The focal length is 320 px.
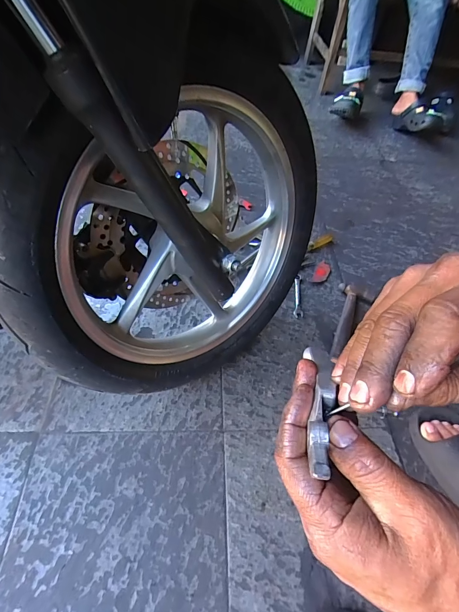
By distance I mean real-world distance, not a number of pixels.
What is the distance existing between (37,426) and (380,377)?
22.12 inches

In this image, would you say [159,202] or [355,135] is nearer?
[159,202]

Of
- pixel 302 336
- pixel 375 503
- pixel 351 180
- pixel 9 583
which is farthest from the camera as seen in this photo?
pixel 351 180

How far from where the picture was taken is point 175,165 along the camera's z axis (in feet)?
1.484

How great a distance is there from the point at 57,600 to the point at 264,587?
0.878 feet

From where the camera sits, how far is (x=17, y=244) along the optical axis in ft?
0.969

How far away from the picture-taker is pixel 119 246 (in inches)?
17.65

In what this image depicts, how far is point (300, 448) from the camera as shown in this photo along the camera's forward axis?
18.5 cm

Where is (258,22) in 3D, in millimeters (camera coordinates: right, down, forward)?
(31, -303, 344)

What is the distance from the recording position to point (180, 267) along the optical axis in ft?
1.478

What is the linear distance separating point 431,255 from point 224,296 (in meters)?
0.705

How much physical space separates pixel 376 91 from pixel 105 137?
1.650 m

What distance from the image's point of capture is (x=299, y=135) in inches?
18.88

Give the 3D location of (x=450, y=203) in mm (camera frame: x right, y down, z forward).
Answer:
(693, -323, 1009)

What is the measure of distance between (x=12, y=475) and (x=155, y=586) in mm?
267

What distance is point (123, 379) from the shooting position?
44.5 cm

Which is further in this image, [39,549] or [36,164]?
[39,549]

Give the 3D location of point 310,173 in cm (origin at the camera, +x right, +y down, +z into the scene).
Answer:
(12.8, -21.1, 51.1)

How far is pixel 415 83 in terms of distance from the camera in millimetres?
1218

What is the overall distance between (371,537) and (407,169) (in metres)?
1.263

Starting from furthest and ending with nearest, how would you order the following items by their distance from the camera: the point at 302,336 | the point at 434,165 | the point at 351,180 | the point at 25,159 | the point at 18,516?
1. the point at 434,165
2. the point at 351,180
3. the point at 302,336
4. the point at 18,516
5. the point at 25,159

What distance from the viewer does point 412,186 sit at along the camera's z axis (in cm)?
104.5
